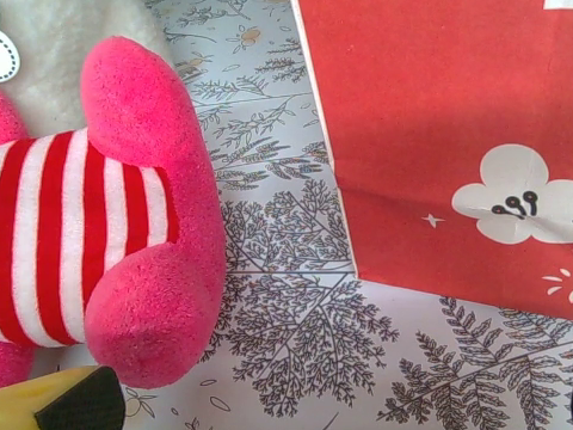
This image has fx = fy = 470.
Would you say the red bag at (515, 78) is less than 0.041 m from the gripper's fingertips? (yes/no) No.
